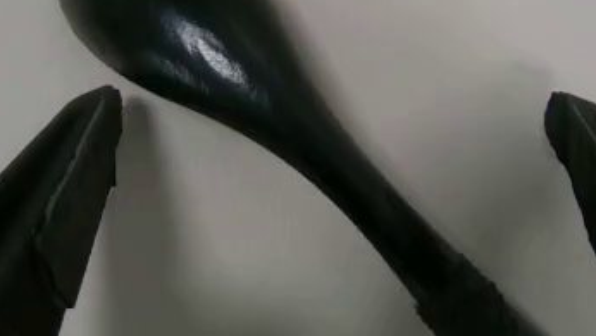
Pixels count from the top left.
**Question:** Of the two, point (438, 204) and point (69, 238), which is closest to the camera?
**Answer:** point (69, 238)

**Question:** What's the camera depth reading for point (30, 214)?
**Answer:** 86 mm

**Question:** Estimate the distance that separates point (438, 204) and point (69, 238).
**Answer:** 72 mm

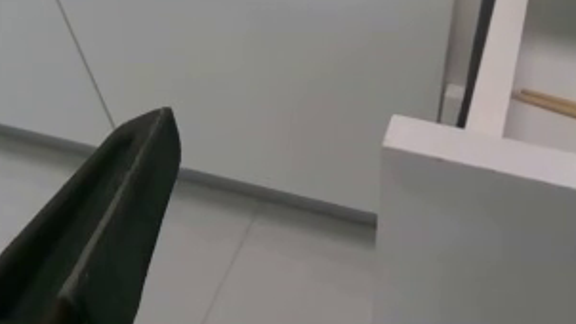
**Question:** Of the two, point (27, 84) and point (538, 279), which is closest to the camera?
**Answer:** point (538, 279)

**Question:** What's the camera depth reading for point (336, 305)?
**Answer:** 672 mm

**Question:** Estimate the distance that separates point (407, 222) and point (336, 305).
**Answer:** 441 mm

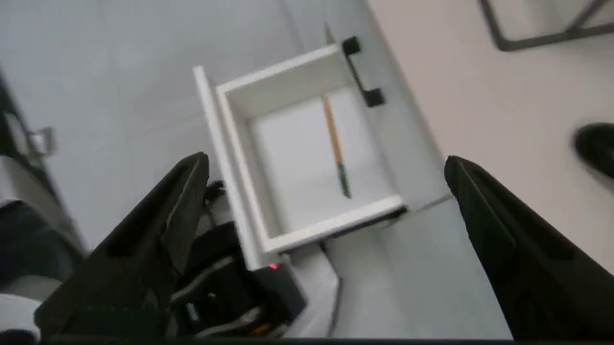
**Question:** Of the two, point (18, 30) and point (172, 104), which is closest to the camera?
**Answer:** point (172, 104)

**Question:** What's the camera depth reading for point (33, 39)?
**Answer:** 1304 mm

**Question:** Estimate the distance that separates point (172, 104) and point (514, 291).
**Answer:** 1208 mm

